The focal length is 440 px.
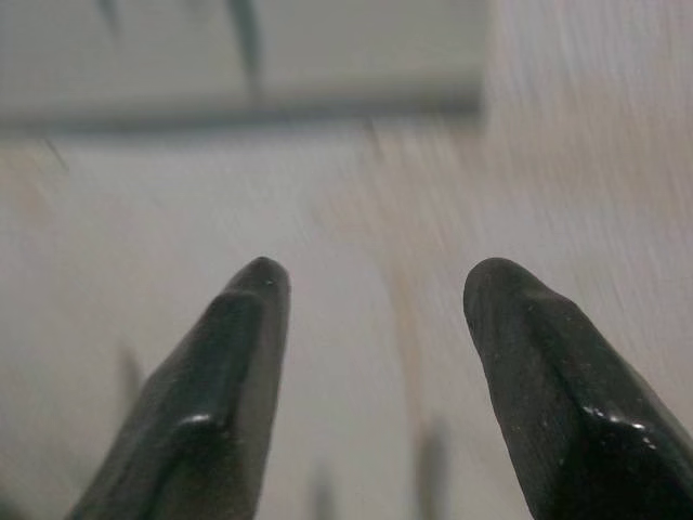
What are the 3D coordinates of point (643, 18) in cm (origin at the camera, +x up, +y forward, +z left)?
(4.9, 9.3, -6.3)

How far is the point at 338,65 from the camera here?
0.121 m

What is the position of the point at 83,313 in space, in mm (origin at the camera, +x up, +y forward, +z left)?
(-36, 265, 158)

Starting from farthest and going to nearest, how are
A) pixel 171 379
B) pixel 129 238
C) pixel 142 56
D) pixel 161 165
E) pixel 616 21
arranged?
1. pixel 129 238
2. pixel 161 165
3. pixel 142 56
4. pixel 616 21
5. pixel 171 379

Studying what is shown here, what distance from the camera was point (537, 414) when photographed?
67mm

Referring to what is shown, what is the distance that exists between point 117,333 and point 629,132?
0.869 ft

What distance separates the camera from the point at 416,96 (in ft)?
0.388

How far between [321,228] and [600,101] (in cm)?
9.1

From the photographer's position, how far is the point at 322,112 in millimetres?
132

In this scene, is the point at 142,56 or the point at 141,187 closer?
the point at 142,56

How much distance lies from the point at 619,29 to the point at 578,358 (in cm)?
7.6

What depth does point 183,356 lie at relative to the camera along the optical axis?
0.064 metres

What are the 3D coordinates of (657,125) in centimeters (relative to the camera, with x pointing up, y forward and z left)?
(2.9, 10.1, -7.2)

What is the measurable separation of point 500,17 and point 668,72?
0.038 meters

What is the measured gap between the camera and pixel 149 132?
164 mm

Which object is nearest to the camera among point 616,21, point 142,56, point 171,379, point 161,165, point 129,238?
point 171,379

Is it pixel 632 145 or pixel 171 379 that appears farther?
pixel 632 145

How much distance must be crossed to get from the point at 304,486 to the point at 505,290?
0.214m

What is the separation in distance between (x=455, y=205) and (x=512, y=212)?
0.64 inches

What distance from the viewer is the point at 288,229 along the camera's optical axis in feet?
0.534

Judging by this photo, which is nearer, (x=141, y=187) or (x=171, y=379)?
(x=171, y=379)

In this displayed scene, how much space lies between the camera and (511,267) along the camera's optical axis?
10.4 centimetres

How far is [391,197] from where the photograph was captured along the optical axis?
0.456ft
